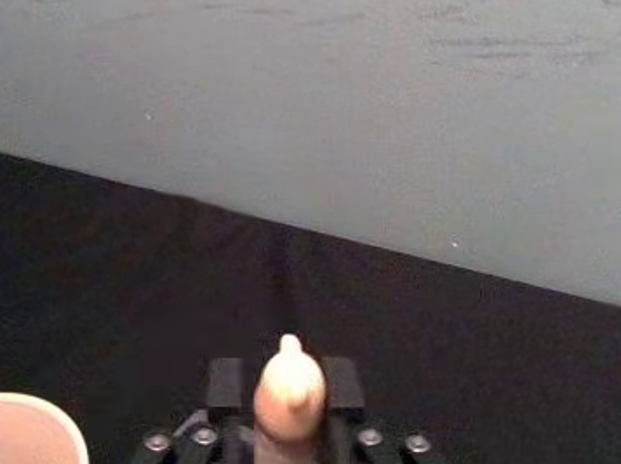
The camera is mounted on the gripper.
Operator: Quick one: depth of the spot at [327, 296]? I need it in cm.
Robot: 47.4 centimetres
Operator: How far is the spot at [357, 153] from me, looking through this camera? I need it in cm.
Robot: 49.4 centimetres
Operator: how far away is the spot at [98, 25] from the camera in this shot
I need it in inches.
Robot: 22.7 inches
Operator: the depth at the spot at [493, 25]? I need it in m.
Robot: 0.393 metres
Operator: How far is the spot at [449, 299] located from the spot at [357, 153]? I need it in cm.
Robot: 12.0 centimetres
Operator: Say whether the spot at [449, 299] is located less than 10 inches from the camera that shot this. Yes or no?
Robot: no
